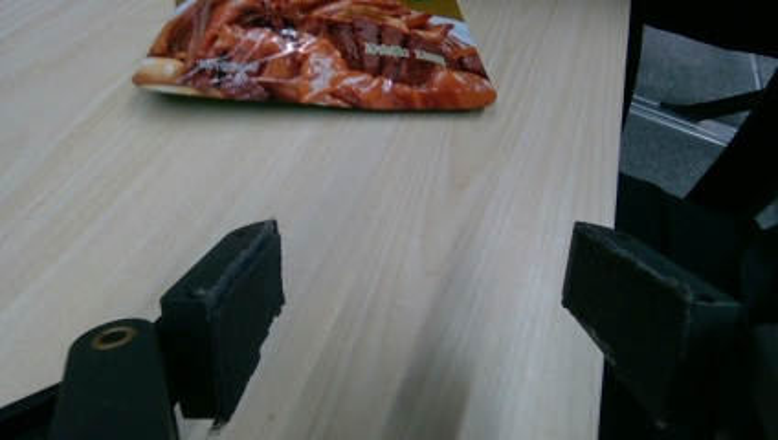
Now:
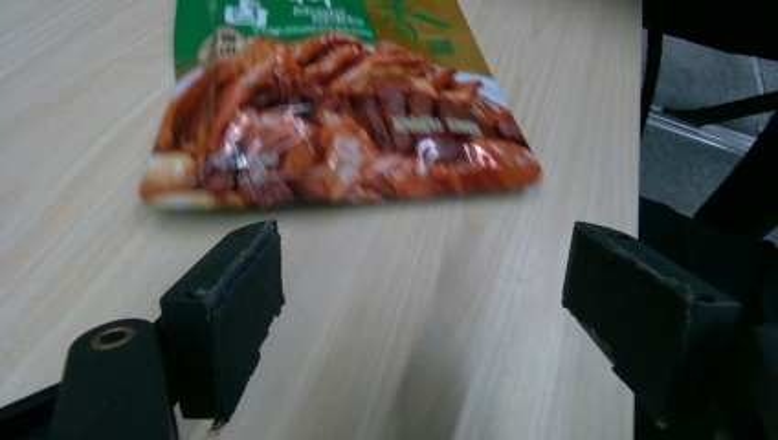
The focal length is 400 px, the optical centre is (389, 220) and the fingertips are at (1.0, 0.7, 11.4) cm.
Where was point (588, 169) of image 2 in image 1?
[570, 133]
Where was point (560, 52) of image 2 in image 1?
[548, 27]
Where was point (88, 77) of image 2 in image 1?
[89, 38]
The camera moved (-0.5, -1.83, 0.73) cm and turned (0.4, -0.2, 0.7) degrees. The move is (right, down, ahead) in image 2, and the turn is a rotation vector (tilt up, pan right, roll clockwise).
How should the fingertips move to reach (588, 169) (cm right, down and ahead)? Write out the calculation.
Match in image 1: (570, 133)
Lens distortion: small
Corrected for the turn = (570, 133) rotated by (-0.4, 0.2, -0.7) degrees = (570, 134)
Shift in y = 134 - 169 = -35 px
Pixels from centre = 134 - 220 = -86 px
Depth = (focal length * move down - pixels from centre * move ahead) / shift = (400 * (-1.83) - (-86) * 0.73) / (-35) = (-732 - (-62.78)) / (-35) = -669.22 / (-35) = 19.1 cm
Right of the camera = (x - centre x) * depth / focal length = (588 - 389) * 19.1 / 400 = 9.5 cm
Down from the camera = (y - centre y) * depth / focal length = (169 - 220) * 19.1 / 400 = -2.4 cm
Offset = (right, down, depth) - fingertips = (9.5, -2.4, 19.1) - (1.0, 0.7, 11.4) = (8.5, -3.1, 7.7) cm
Between the fingers? no
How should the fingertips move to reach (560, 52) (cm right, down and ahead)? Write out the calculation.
Match in image 1: (548, 27)
Lens distortion: small
Corrected for the turn = (548, 27) rotated by (-0.4, 0.2, -0.7) degrees = (547, 28)
Shift in y = 28 - 52 = -24 px
Pixels from centre = 28 - 220 = -192 px
Depth = (focal length * move down - pixels from centre * move ahead) / shift = (400 * (-1.83) - (-192) * 0.73) / (-24) = (-732 - (-140.16)) / (-24) = -591.84 / (-24) = 24.7 cm
Right of the camera ~ 10.7 cm
Down from the camera ~ -10.5 cm
Offset = (right, down, depth) - fingertips = (10.7, -10.5, 24.7) - (1.0, 0.7, 11.4) = (9.7, -11.2, 13.3) cm
Between the fingers? no
